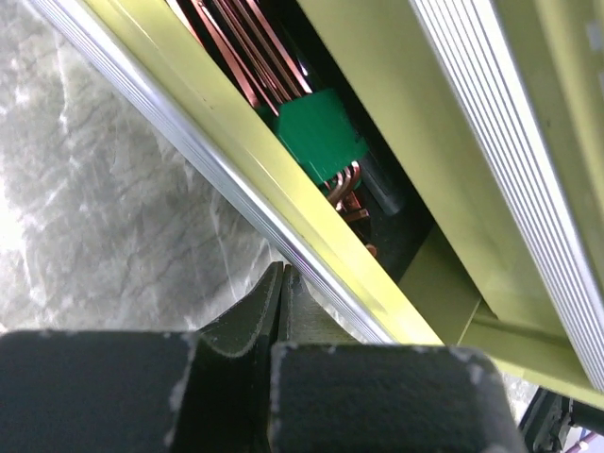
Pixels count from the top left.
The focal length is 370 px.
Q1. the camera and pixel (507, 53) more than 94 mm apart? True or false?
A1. False

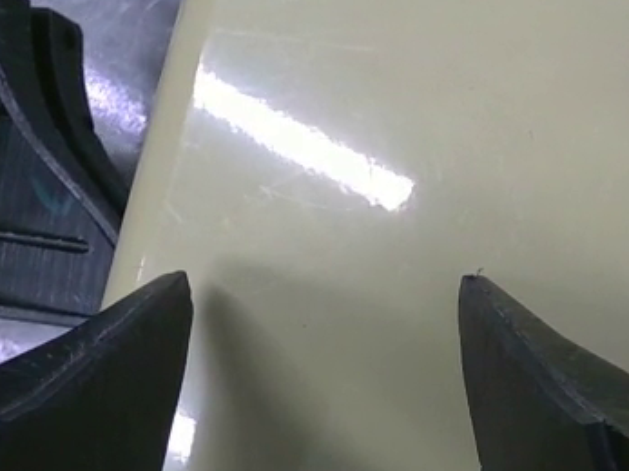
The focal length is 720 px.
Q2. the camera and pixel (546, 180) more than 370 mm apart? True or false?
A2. False

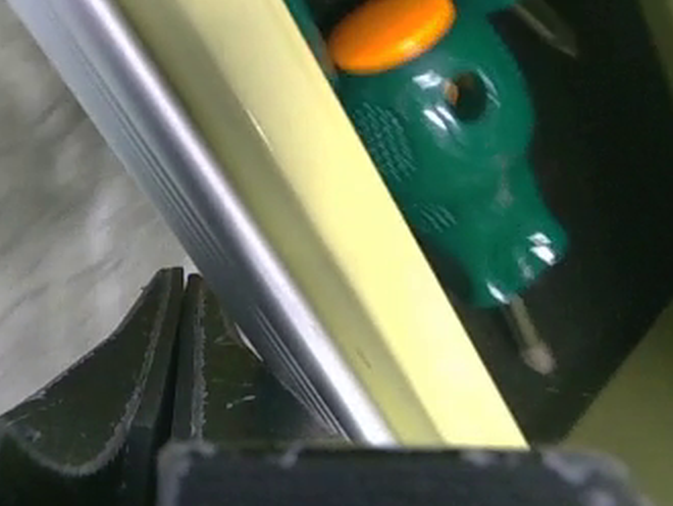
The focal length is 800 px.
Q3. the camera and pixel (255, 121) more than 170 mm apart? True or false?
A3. False

